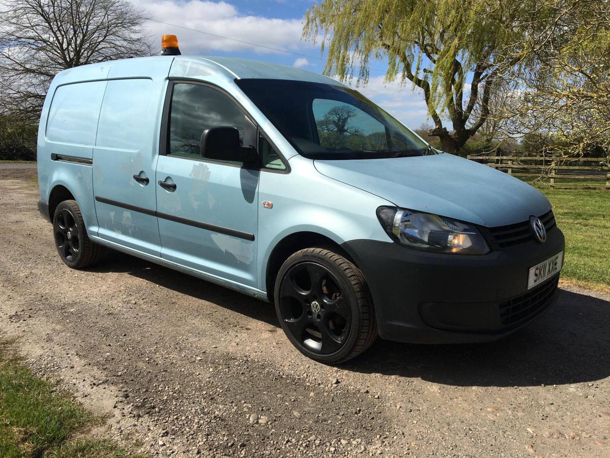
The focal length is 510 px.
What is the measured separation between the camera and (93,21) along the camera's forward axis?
21.1m

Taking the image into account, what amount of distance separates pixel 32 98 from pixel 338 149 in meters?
20.8

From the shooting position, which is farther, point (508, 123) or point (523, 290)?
point (508, 123)

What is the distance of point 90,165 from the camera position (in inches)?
188

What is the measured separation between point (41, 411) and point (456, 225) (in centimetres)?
237

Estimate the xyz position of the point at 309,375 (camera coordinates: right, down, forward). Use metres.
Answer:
(0.03, 0.89, 3.12)

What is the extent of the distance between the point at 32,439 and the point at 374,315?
6.06ft

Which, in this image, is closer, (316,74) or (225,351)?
(225,351)

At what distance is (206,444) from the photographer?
241 centimetres

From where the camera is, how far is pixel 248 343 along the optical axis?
3574mm

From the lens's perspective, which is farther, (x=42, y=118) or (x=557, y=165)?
(x=557, y=165)

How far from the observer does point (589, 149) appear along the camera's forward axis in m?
8.70

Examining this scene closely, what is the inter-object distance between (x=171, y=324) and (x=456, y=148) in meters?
19.7

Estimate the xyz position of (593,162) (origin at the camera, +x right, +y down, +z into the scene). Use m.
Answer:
(12.47, -2.89, 22.06)

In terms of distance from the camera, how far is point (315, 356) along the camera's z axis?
3.27 m

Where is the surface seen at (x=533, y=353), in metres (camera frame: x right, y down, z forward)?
(1.53, 0.83, 3.41)

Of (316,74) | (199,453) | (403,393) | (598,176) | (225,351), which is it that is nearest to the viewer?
(199,453)

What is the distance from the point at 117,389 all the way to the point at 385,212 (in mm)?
1811

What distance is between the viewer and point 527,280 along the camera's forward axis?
2.99 meters

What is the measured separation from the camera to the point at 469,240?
281cm

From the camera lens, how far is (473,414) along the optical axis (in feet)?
8.88

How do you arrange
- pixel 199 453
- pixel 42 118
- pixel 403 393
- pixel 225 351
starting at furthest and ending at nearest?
pixel 42 118, pixel 225 351, pixel 403 393, pixel 199 453

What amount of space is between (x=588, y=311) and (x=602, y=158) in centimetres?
1335
